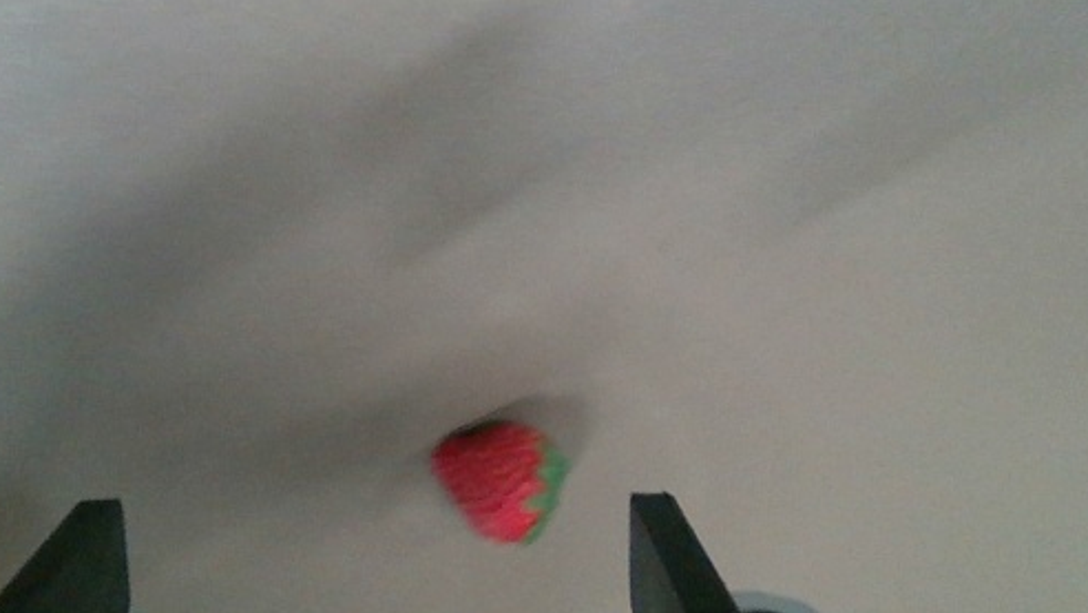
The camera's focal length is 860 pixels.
How wide does the small red strawberry located at <503, 472> measure (mm)?
34 millimetres
Give me the depth of the small red strawberry located at <503, 472>. [mm]
234 millimetres
